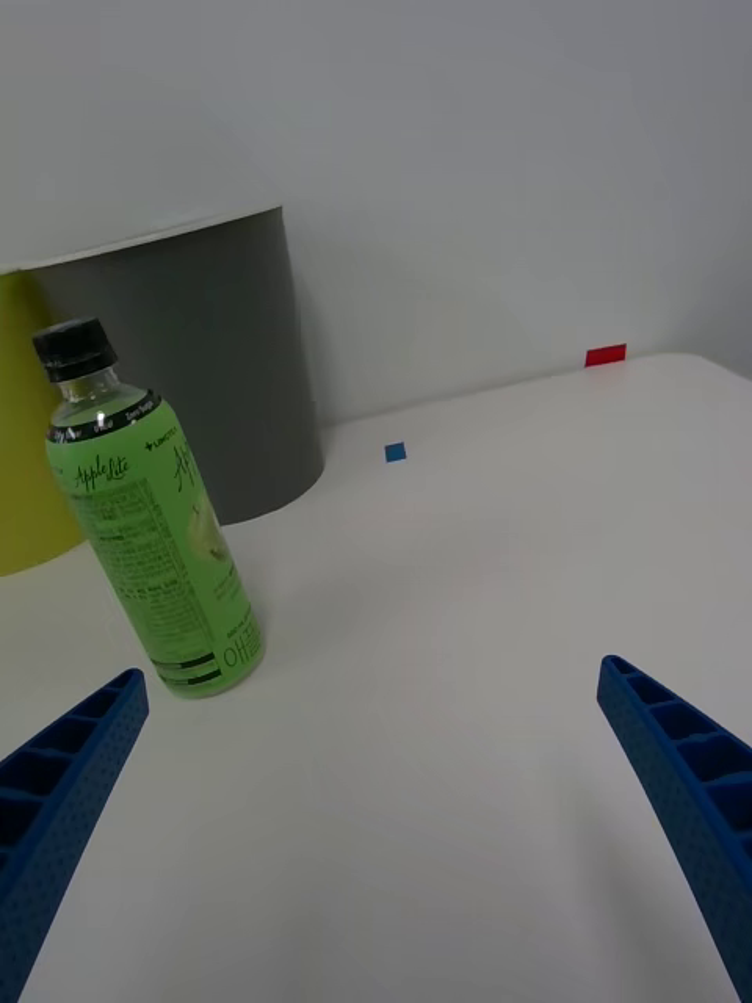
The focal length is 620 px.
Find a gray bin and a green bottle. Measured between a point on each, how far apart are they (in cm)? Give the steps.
Gray bin: pixel (206, 378), depth ≈ 45.3 cm
Green bottle: pixel (149, 533), depth ≈ 29.4 cm
Offset in the image plane ≈ 10.8 cm
Depth offset = 45.3 − 29.4 = 15.9 cm
Straight-line distance = √(offset in the image plane² + depth offset²) = √(10.8² + 15.9²) = 19.2 cm
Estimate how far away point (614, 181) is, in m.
0.581
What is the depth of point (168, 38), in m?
0.496
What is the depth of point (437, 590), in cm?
39.1
